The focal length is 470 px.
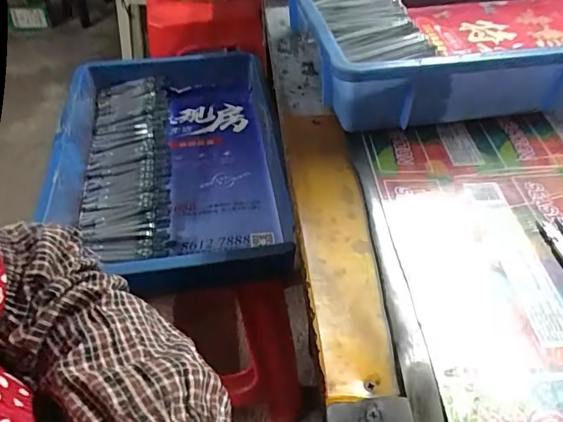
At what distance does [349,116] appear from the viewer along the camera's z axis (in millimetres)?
441

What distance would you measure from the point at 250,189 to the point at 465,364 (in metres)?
0.385

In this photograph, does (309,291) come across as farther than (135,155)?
No

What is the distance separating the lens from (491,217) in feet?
1.242

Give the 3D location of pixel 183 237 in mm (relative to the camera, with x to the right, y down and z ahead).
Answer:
(-121, 32, 583)

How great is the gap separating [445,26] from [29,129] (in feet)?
4.827

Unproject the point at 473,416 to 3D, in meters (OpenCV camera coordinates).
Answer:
(0.109, 0.117, 0.267)

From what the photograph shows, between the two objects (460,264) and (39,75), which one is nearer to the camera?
(460,264)

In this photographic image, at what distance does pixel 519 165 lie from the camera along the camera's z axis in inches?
16.53

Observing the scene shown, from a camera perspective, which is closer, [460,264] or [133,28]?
[460,264]

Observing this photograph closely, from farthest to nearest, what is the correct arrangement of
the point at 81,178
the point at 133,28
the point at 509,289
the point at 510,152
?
the point at 133,28
the point at 81,178
the point at 510,152
the point at 509,289

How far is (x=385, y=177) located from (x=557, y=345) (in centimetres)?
18.4

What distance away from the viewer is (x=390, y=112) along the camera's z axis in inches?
17.15

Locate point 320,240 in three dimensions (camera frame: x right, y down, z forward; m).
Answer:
(0.030, 0.023, 0.363)

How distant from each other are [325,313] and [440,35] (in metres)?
0.423

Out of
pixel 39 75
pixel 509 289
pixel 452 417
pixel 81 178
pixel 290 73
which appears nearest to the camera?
pixel 452 417

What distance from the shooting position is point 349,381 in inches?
11.15

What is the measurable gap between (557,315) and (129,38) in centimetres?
153.8

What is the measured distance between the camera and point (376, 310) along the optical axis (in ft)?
1.045

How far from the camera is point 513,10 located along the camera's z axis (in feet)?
2.085

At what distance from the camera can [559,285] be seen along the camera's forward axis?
332 mm

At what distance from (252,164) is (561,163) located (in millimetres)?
371

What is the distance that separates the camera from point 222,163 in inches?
26.23
